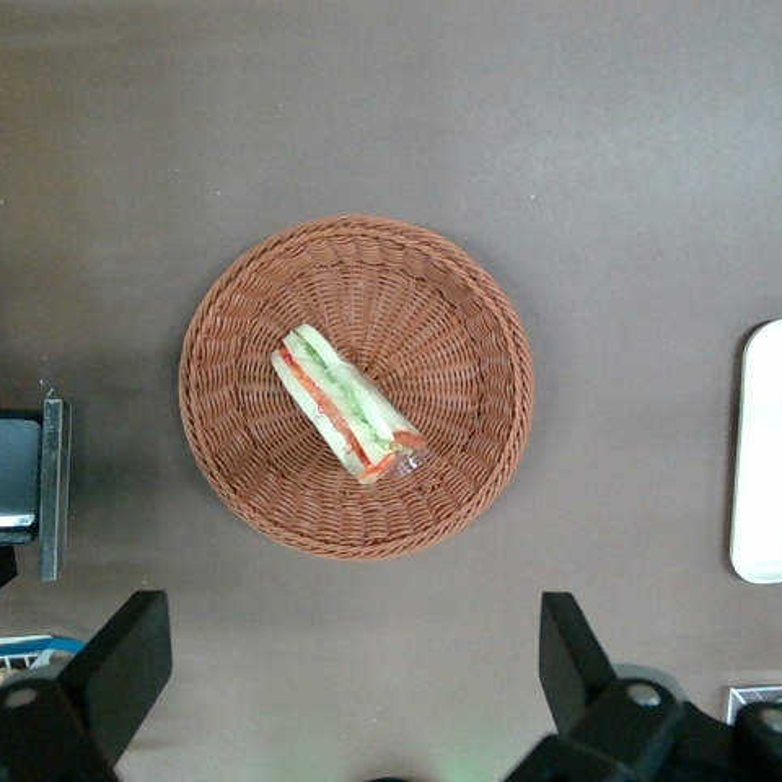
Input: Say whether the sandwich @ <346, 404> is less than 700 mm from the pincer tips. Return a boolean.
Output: true
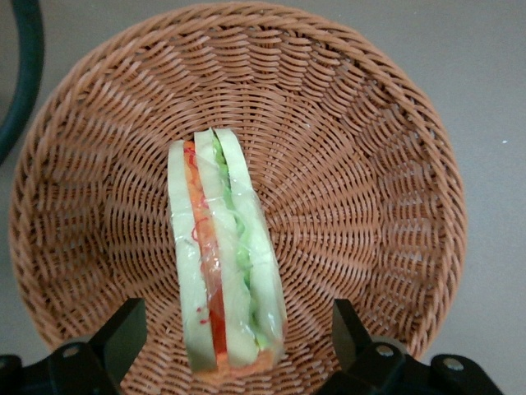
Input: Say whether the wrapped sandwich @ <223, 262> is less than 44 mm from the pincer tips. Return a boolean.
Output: true
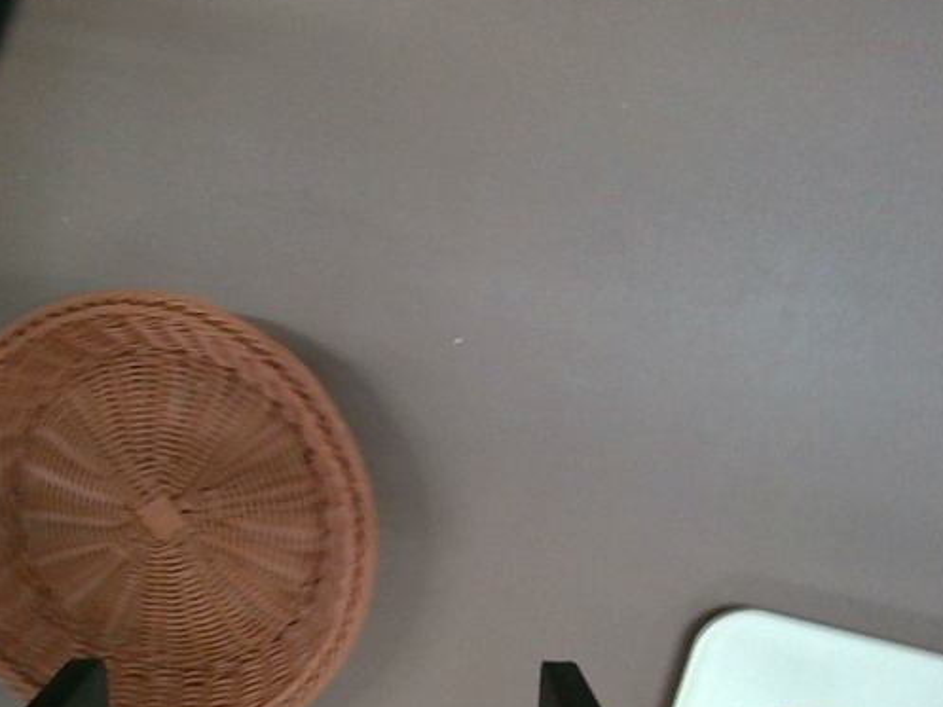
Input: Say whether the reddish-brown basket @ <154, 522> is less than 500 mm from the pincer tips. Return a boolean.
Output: true
